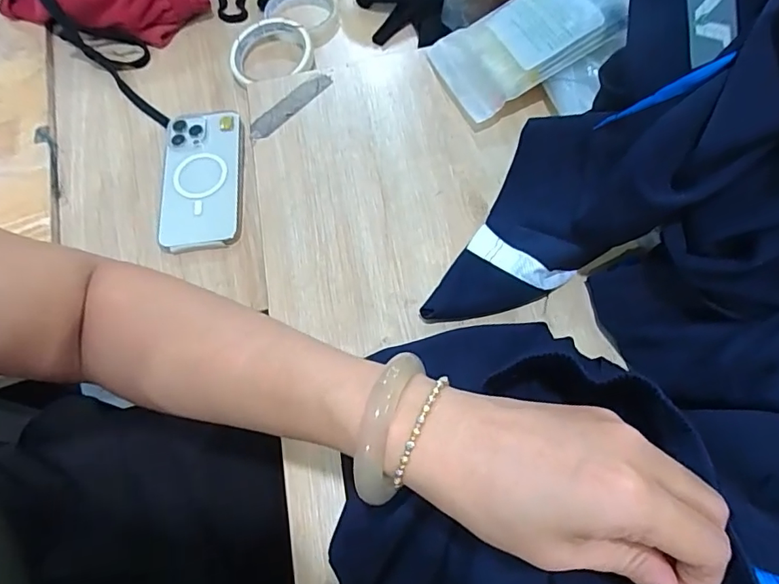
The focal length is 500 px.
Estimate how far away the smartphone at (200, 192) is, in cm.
50.9
